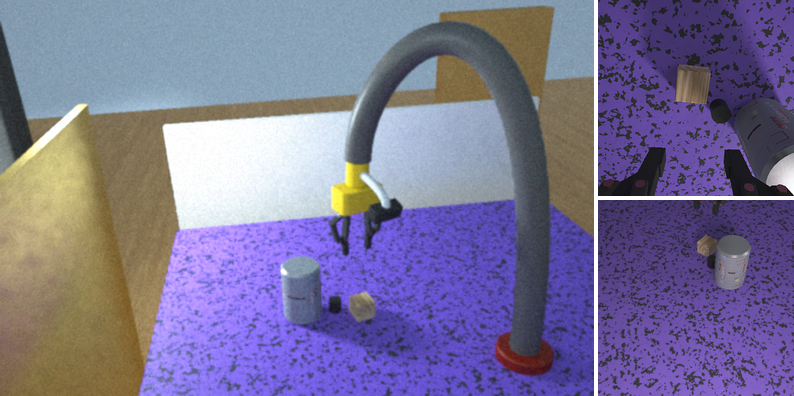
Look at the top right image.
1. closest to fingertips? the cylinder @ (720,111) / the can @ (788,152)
The can.
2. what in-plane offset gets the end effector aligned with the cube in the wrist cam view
Left by 0.4 cm; up by 1.8 cm.
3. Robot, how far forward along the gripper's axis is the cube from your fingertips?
9.7 cm.
